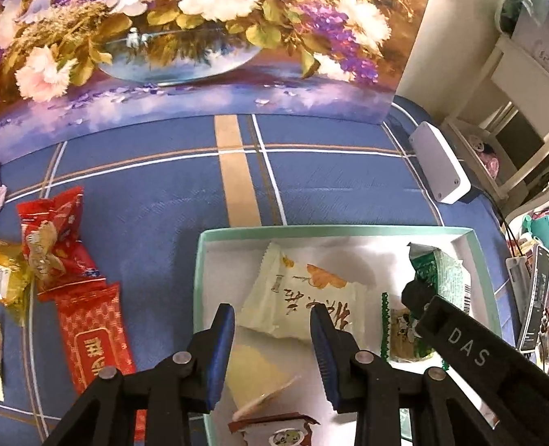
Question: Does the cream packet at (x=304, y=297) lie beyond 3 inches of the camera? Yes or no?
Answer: Yes

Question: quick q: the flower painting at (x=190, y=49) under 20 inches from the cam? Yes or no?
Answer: Yes

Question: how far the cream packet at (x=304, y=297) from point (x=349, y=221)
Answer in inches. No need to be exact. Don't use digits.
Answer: Four inches

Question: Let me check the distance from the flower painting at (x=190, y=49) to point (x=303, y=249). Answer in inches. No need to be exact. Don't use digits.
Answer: Nine inches

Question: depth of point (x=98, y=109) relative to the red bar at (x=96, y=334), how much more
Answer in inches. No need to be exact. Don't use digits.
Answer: Three inches

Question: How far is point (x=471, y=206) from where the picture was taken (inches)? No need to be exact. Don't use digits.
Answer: Twelve inches

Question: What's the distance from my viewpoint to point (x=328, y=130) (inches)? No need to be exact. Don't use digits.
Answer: Twelve inches

